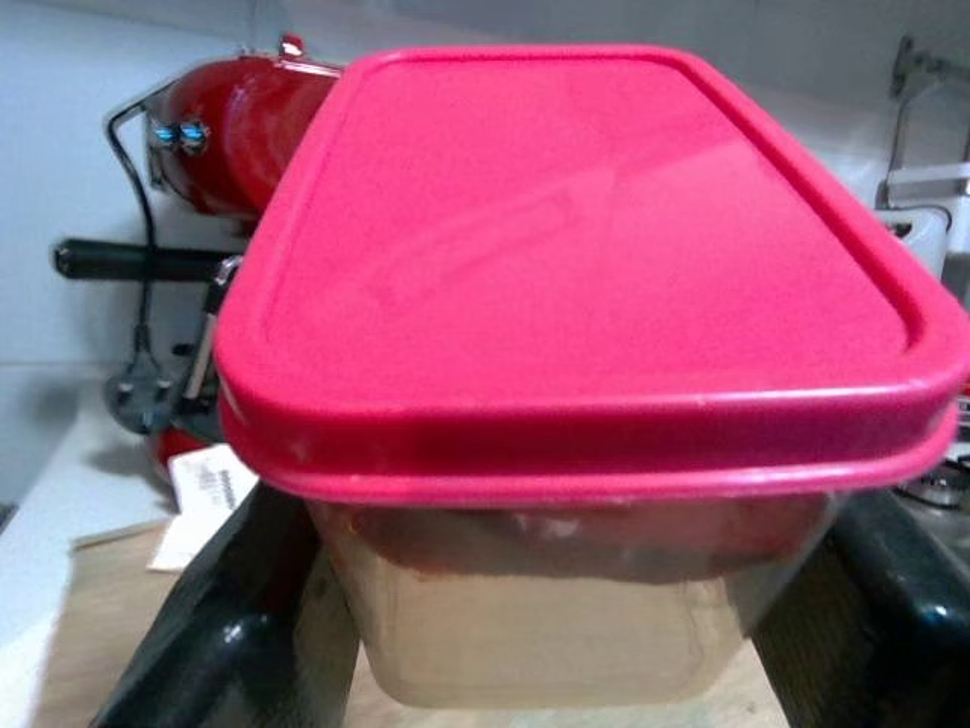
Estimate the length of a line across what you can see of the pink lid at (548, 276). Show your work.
Physical span ≈ 6.3 cm
Edge pixels: (238, 276), (928, 276)
Span in the image = 928 - 238 = 690 px
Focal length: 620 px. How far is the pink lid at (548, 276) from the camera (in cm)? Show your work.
Depth = focal length * physical span / span in the image = 620 * 6.3 / 690 = 5.7 cm
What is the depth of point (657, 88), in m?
0.09
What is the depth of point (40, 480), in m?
0.42
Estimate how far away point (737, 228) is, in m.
0.06
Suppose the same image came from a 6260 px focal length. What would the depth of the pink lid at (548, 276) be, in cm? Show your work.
Depth = focal length * physical span / span in the image = 6260 * 6.3 / 690 = 57.2 cm
